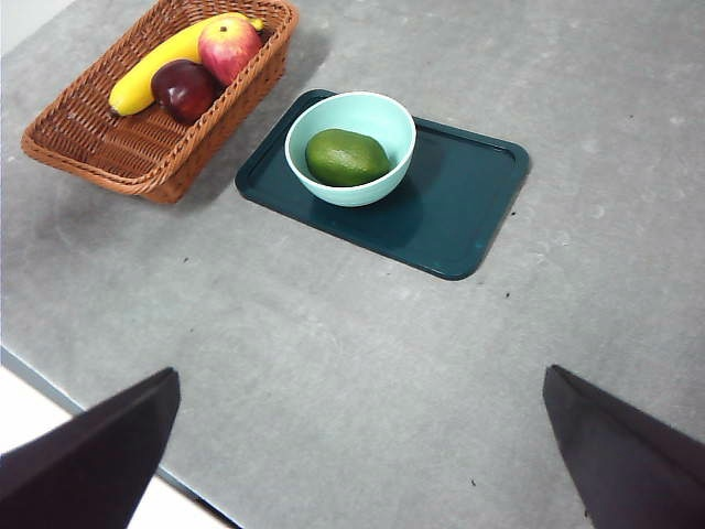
[request] how far away is the spot at pixel <603, 137> from the camera in this shot
(Unit: millimeters) Answer in JSON.
[reply] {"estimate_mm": 484}
[request] how far away is the spot at pixel <267, 119> from the camera in this shot
(Unit: millimeters) Answer in JSON.
[reply] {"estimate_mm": 561}
[request] how far away is the spot at pixel <134, 74> from the camera in this shot
(Unit: millimeters) Answer in JSON.
[reply] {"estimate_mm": 537}
[request] how far away is the spot at pixel <294, 222> from the camera in this shot
(Unit: millimeters) Answer in JSON.
[reply] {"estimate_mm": 484}
